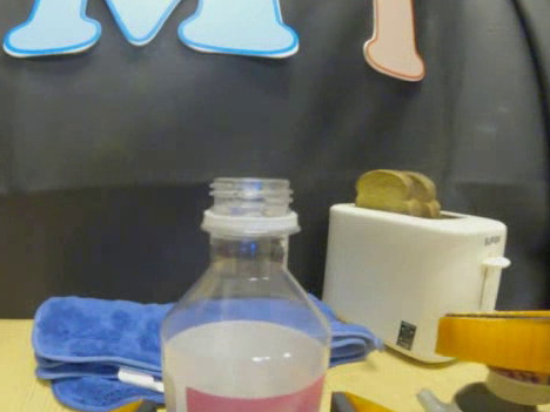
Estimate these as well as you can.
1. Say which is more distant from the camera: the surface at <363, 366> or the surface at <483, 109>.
The surface at <483, 109> is farther.
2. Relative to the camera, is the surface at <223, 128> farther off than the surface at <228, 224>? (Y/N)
Y
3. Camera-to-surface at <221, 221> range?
I'd say 11.5 cm.
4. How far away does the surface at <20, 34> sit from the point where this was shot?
33.3 cm or so.
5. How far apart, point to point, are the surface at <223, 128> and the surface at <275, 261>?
About 36.7 cm, straight-line.
